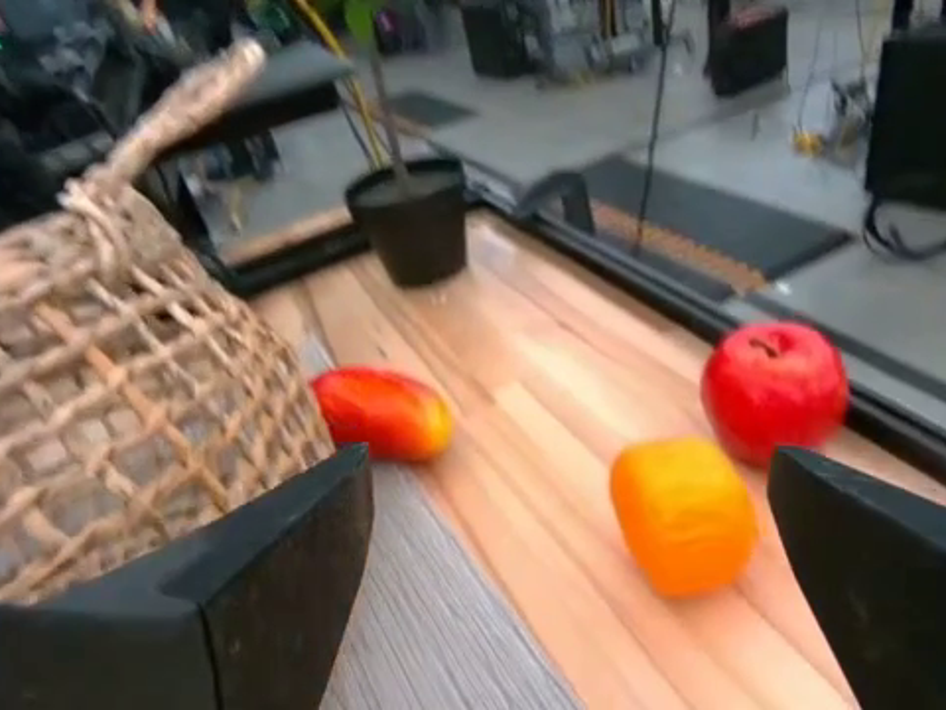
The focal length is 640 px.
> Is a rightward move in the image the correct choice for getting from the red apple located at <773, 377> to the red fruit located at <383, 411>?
No.
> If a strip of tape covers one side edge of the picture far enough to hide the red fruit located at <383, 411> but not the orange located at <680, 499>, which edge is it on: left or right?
Left.
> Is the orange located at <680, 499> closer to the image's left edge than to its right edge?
No.
